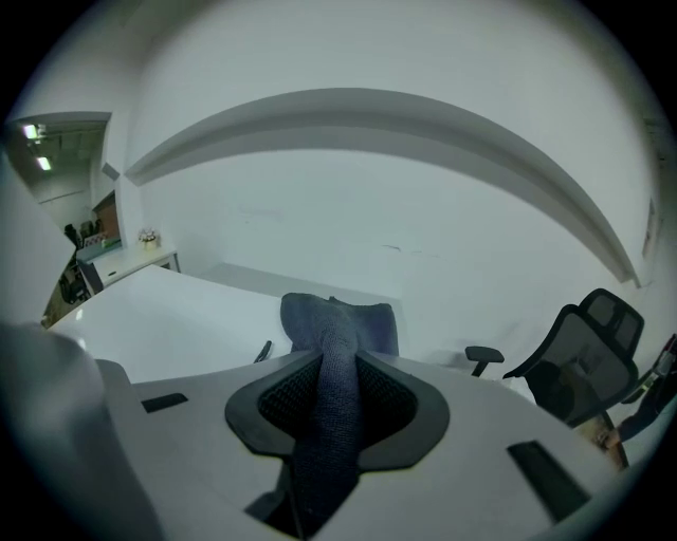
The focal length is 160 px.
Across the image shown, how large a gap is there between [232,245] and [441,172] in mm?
1001

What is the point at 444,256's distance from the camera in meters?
0.566

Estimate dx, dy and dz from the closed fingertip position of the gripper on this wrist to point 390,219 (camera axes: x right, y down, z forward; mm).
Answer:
(202, -253, 457)

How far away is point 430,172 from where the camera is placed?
1.539ft

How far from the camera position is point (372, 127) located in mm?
448

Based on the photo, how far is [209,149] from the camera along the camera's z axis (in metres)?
0.568

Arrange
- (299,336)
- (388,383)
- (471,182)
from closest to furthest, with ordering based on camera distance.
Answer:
(388,383) → (299,336) → (471,182)

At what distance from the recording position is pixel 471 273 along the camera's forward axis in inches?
22.09

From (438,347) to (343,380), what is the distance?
0.909 metres

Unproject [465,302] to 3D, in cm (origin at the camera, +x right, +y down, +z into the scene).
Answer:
(58.5, 13.9, 61.3)

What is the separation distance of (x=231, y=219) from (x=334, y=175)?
1.821ft

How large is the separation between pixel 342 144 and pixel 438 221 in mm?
458

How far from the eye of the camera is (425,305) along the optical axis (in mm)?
666

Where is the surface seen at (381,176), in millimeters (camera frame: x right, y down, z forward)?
(153, -346, 514)

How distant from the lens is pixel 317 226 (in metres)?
0.630

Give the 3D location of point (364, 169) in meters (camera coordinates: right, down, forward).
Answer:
(0.093, -0.375, 0.516)

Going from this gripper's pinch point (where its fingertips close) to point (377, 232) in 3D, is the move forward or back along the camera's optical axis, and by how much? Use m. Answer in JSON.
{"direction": "forward", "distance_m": 0.487}

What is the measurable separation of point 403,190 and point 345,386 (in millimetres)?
608

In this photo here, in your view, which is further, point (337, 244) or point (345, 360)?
point (337, 244)

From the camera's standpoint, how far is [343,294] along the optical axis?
0.688m

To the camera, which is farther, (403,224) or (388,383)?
(403,224)

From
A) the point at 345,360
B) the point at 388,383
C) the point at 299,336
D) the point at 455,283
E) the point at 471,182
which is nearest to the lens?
the point at 388,383

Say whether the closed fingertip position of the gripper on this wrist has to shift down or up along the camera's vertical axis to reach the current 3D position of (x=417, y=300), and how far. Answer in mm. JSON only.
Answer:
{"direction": "down", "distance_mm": 72}

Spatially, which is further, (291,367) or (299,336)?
(299,336)

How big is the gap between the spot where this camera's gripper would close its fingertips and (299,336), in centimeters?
3.3

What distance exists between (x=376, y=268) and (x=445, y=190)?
1.331 feet

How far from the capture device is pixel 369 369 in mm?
89
